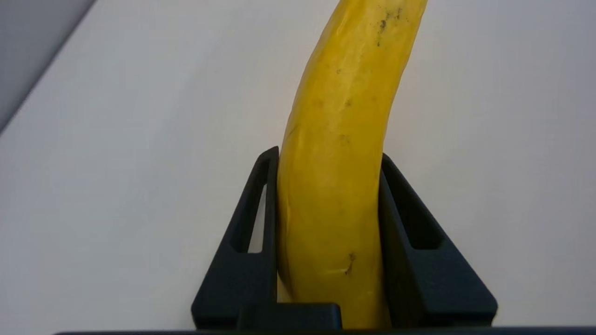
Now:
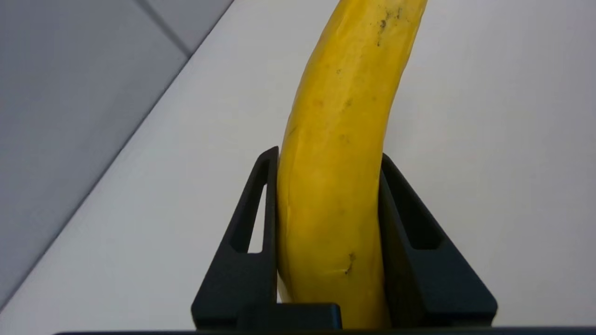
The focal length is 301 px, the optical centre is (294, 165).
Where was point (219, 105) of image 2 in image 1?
[93, 276]
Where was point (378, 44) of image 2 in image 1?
moved
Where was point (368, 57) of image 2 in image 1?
moved
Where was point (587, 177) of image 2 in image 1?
out of view
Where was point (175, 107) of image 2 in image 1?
out of view
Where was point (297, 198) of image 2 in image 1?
moved
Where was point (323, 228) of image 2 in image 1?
moved
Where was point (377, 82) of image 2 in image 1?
moved
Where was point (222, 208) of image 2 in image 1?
out of view
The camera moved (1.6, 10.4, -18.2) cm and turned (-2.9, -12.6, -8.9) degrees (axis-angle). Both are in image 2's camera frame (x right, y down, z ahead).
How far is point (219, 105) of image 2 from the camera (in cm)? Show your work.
In image 1: (93, 276)
Lens distortion: small
Corrected for the turn = (93, 276) rotated by (2.9, 12.6, 8.9) degrees = (168, 224)
Disparity in y = 224 - 105 = 119 px
Pixels from centre = 224 - 165 = 59 px
Depth = (focal length * move down - pixels from centre * move ahead) / disparity = (301 * 10.4 - 59 * (-18.2)) / 119 = (3130.4 - (-1073.8)) / 119 = 4204.2 / 119 = 35.3 cm
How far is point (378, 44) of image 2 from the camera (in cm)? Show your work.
In image 1: it moved, so can't triangulate
Estimated depth ~ 8.3 cm
